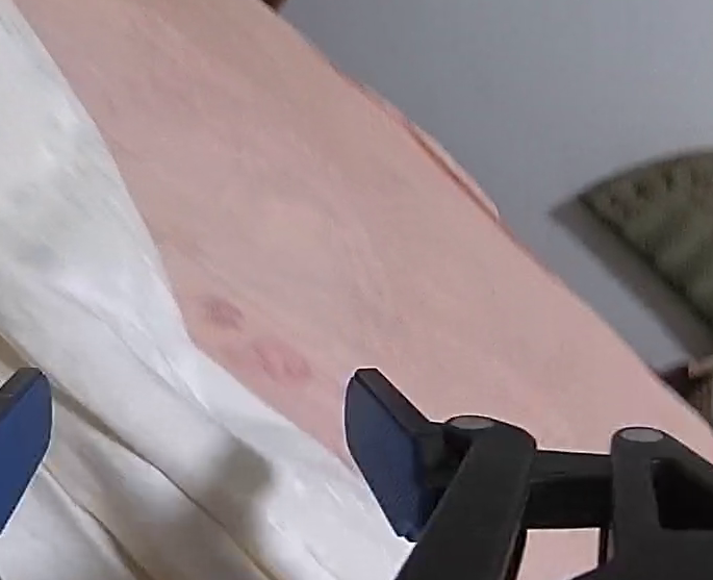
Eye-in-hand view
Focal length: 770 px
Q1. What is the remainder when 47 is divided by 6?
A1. The remainder is 5.

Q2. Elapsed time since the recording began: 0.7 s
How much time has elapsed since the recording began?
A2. 0.7 seconds

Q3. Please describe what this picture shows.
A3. The picture shows a close view of bare skin with a few reddish marks beside creased white material, with a gripper with dark blue pads in the foreground and a grey surface behind.

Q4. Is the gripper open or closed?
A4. It is open.

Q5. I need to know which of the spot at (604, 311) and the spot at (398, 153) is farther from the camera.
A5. The spot at (604, 311)

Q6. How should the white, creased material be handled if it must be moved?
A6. It should be grasped gently by a loose fold and lifted slowly, without pulling on or pinching the adjacent skin.

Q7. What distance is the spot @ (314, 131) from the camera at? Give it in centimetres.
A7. 50.1 centimetres

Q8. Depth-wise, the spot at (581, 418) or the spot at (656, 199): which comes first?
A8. The spot at (581, 418)

